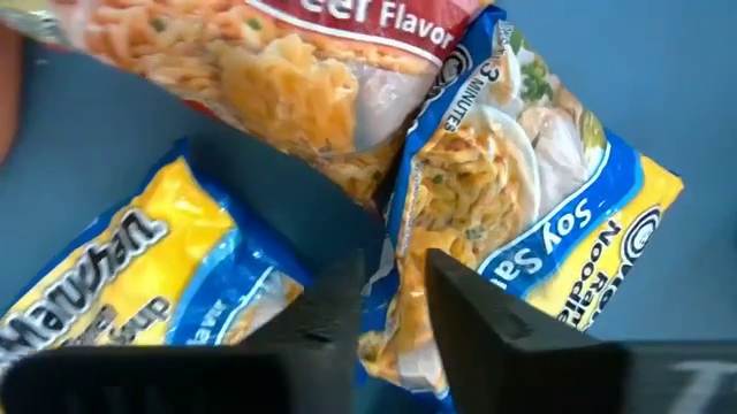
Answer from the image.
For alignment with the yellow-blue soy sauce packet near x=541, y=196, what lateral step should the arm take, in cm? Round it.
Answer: It comes to 4 cm to the right.
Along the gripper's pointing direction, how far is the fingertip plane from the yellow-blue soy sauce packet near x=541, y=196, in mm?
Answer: The yellow-blue soy sauce packet near x=541, y=196: 12 mm.
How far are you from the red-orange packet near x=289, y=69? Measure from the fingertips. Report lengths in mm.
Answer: Around 62 mm, I'd say.
